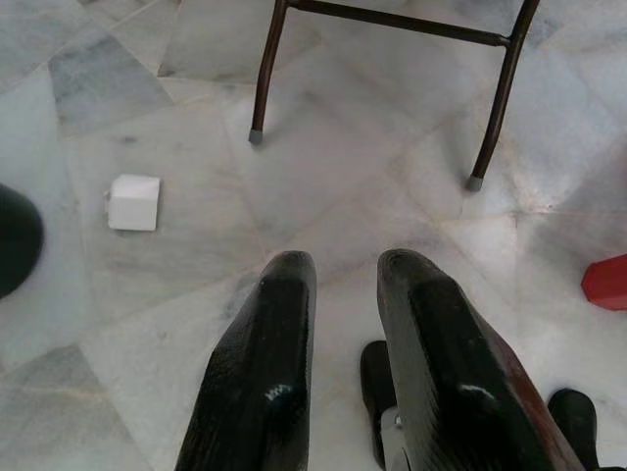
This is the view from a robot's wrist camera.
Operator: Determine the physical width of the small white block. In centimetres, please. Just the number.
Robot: 9.6
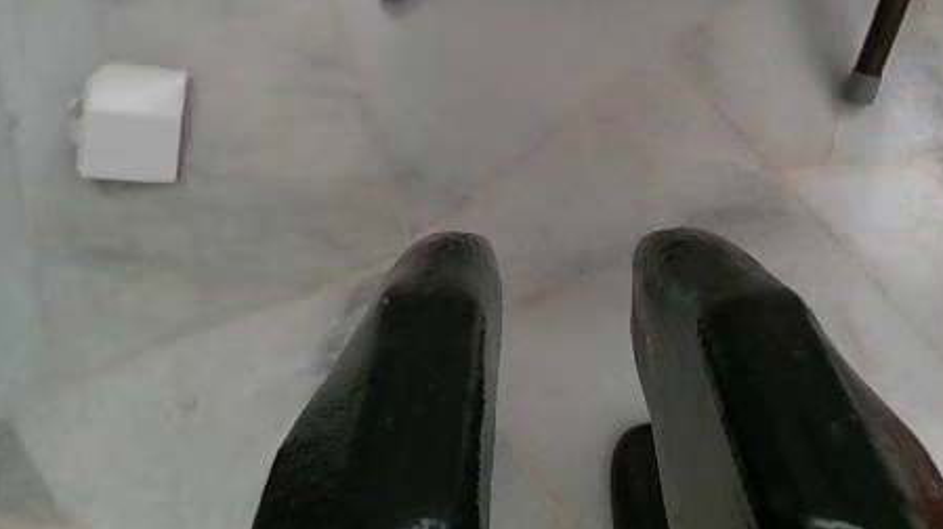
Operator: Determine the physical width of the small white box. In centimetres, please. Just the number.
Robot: 9.6
